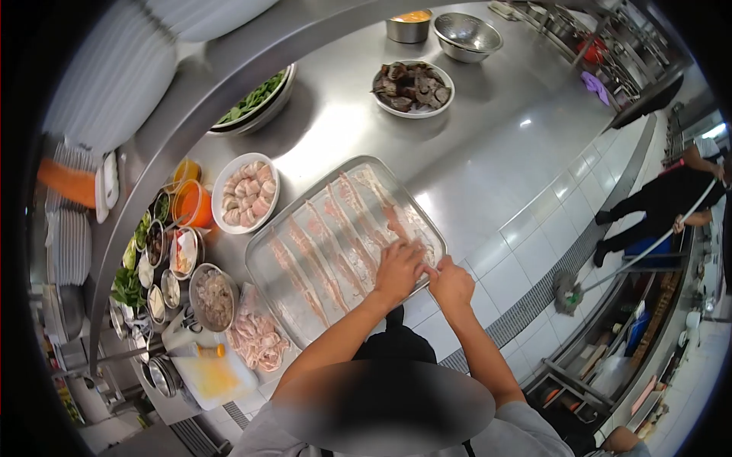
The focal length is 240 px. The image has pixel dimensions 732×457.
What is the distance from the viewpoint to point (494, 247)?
1.43 meters

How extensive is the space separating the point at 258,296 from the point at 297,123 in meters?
0.51

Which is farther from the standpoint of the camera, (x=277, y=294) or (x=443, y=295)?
(x=277, y=294)

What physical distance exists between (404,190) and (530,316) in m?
1.40

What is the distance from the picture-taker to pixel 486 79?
23.76 inches

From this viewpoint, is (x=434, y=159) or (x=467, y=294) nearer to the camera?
(x=467, y=294)

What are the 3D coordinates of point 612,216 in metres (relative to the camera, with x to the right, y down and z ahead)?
(1.890, -0.216, 1.226)

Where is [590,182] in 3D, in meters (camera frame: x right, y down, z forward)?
(1.688, -0.489, 1.301)

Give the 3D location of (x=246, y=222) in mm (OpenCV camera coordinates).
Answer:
(-361, -53, 539)

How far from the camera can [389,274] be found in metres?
0.49

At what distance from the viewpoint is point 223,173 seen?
54.6cm

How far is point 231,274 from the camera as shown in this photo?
1.845ft

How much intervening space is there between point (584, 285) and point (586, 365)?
0.59 m

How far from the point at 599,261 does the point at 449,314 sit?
163.2 cm

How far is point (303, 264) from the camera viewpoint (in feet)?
1.84

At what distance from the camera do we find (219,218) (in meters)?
0.53

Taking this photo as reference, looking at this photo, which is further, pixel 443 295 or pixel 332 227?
pixel 332 227

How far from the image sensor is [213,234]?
1.914ft

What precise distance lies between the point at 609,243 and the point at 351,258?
183.9 centimetres

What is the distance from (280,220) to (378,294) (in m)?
0.32

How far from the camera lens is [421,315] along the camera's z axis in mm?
1419
